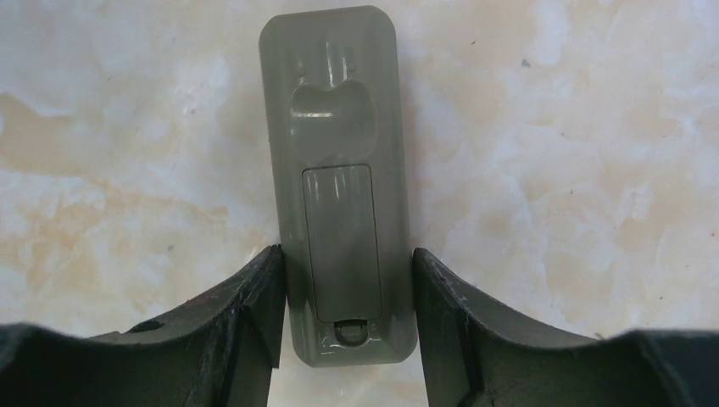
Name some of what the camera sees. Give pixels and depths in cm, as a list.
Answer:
- counter [127,127]: 14.7 cm
- battery cover [342,241]: 13.0 cm

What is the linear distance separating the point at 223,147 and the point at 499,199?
0.116 m

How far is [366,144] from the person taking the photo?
0.415ft

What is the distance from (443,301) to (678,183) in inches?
5.11

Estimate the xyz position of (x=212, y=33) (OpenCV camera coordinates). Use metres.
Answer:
(-0.058, -0.068, 0.144)

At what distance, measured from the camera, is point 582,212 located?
0.506 ft

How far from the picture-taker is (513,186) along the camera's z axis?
0.500ft

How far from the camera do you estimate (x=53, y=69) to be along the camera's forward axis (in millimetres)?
144

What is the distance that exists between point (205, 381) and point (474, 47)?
0.477ft

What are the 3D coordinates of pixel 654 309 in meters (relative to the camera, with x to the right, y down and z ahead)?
(0.130, 0.045, 0.159)

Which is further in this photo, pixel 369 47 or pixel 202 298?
pixel 369 47

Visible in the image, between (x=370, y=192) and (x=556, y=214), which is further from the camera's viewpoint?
(x=556, y=214)

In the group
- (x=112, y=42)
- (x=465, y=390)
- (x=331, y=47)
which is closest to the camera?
(x=465, y=390)

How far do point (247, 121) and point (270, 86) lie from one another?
2.6cm

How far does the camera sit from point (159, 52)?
0.144 m

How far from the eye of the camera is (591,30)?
0.482 ft

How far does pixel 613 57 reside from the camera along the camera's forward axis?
14.8 cm

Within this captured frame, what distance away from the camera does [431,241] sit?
0.505ft
